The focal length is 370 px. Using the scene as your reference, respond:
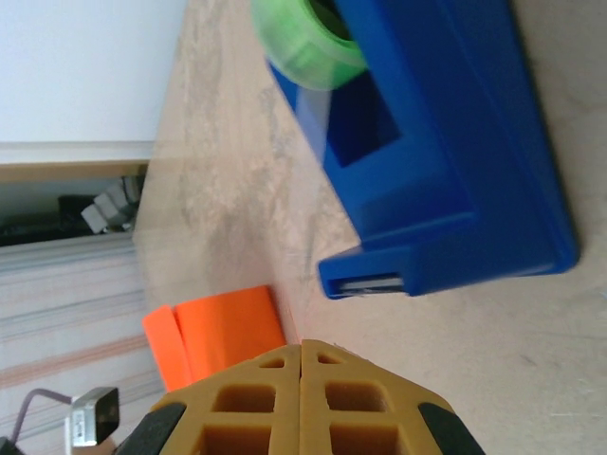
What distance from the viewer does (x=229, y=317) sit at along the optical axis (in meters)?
0.278

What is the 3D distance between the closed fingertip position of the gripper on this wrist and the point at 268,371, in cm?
2.0

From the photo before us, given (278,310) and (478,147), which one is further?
(278,310)

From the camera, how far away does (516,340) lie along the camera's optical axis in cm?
14.0

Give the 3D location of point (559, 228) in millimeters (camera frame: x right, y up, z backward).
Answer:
(77, -1, -111)

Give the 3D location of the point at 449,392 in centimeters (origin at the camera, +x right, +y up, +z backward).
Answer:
(6.7, -7.7, -16.9)

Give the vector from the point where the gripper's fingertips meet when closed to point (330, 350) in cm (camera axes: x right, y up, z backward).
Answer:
(0.6, 0.5, 0.9)

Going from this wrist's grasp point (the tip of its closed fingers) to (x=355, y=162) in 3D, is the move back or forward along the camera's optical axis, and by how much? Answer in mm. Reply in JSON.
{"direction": "forward", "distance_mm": 31}

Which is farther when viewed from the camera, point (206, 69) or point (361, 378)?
point (206, 69)

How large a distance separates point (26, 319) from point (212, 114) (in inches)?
27.73

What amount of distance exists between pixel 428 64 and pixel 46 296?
0.937m

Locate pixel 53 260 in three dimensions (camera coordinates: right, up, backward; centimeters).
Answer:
(-55.7, -7.9, -83.3)

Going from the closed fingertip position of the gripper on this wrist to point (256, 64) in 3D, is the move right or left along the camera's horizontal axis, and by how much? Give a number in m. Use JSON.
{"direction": "left", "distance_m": 0.034}

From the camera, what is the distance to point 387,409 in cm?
6.5

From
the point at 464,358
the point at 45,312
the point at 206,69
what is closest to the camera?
the point at 464,358

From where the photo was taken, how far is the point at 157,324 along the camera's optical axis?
305 millimetres

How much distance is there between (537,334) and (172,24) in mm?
522

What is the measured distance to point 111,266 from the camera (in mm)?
883

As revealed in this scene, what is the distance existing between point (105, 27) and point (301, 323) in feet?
1.423

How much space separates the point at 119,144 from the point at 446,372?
0.680 meters

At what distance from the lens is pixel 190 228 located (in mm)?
485

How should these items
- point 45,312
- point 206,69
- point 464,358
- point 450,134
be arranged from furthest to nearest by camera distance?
point 45,312 → point 206,69 → point 464,358 → point 450,134

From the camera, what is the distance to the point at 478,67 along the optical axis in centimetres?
10.6

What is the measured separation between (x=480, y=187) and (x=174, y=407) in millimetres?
90

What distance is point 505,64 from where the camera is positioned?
113 mm

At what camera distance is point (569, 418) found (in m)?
0.128

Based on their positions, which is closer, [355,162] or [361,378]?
[361,378]
